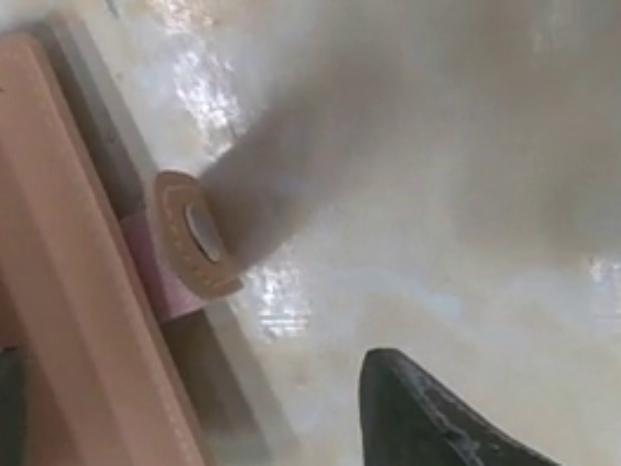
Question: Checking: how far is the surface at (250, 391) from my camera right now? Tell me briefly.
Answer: Its depth is about 20.6cm.

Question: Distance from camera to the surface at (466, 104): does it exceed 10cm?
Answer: Yes.

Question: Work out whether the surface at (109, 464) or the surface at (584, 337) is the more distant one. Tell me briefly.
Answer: It's the surface at (109, 464).

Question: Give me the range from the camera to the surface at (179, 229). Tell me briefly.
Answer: Approximately 18.5cm.

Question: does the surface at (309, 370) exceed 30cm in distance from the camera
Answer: No.

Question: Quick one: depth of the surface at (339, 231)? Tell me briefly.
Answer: 18.1cm, roughly.

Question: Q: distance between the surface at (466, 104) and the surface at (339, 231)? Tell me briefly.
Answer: Close to 3.4cm.

